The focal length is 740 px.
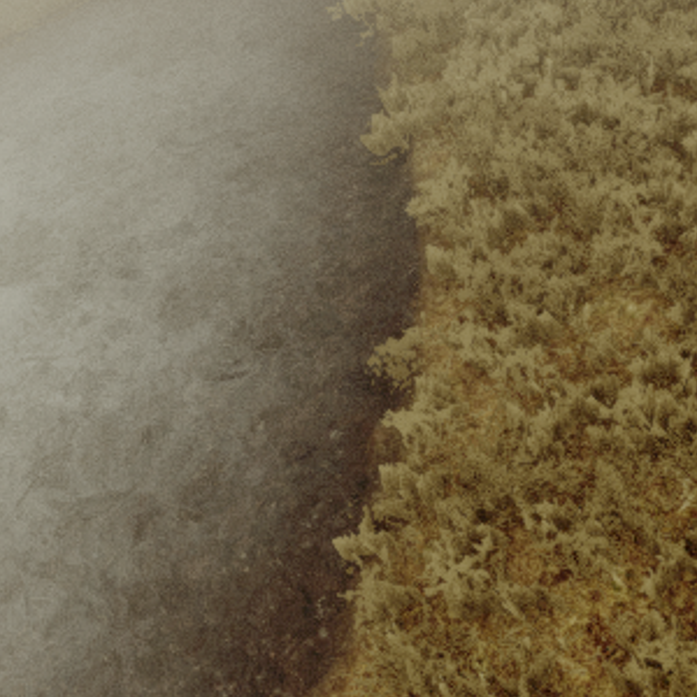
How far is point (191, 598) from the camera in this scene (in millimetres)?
5792

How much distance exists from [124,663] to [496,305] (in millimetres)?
3825

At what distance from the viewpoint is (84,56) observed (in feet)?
42.4

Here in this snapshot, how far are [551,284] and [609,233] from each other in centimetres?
56

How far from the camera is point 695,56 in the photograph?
6.77 meters

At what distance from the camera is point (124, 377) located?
744 cm

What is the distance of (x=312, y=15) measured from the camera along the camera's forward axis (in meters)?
10.5

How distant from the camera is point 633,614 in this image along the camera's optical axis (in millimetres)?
4825

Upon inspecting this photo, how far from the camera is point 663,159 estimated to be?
623cm

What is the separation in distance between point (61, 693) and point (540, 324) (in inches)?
175

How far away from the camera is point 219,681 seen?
5366mm

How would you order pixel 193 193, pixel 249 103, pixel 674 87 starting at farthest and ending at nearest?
pixel 249 103, pixel 193 193, pixel 674 87

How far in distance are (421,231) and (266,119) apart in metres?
3.34

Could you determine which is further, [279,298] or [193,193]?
[193,193]

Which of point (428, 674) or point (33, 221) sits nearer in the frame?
point (428, 674)

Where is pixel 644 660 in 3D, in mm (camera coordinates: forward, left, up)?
(4586, -1493, -1571)

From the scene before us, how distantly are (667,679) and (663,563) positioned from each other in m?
0.57

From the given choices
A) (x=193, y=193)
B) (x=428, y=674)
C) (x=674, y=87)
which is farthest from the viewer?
(x=193, y=193)

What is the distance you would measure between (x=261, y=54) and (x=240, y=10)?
6.00 feet

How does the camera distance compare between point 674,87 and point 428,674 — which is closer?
point 428,674

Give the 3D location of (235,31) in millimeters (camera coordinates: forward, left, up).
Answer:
(11158, 1806, 5111)

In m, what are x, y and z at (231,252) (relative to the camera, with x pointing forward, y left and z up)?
(7.98, 1.31, 1.08)

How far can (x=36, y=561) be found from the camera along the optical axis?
21.3ft
